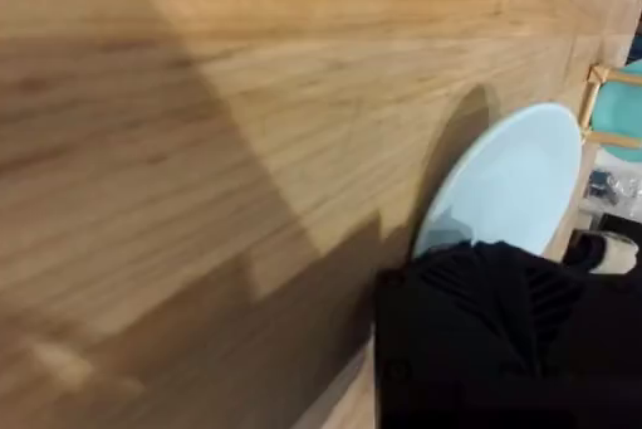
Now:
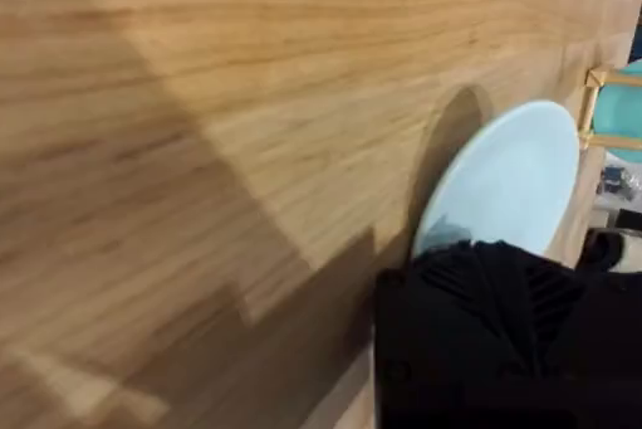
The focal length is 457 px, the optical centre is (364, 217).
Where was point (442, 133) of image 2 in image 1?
[463, 103]
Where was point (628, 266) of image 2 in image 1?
[609, 268]
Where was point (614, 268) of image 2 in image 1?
[595, 270]
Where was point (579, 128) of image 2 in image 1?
[580, 123]
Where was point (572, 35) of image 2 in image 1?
[582, 27]
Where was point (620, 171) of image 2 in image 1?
[606, 176]
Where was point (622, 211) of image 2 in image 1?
[605, 216]
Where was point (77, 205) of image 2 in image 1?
[129, 109]
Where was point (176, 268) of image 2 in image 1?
[215, 196]
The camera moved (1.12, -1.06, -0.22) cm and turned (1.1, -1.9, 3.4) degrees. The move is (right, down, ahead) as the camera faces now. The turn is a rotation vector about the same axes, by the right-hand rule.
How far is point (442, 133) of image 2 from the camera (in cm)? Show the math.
Match in image 1: (463, 103)
Lens distortion: small
Without the rotation = (463, 103) rotated by (-1.1, 1.9, -3.4) degrees = (472, 105)
Shift in x = 472 - 442 = 30 px
Pixels from centre = 472 - 364 = 108 px
Depth = (focal length * move right - pixels from centre * move ahead) / shift = (457 * 1.12 - 108 * (-0.22)) / 30 = (511.84 - (-23.76)) / 30 = 535.6 / 30 = 17.9 cm
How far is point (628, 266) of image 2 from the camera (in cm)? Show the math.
Match in image 1: (609, 268)
Lens distortion: small
Without the rotation = (609, 268) rotated by (-1.1, 1.9, -3.4) degrees = (632, 263)
Shift in x = 632 - 628 = 4 px, too small to triangulate
Depth ~ 158.7 cm
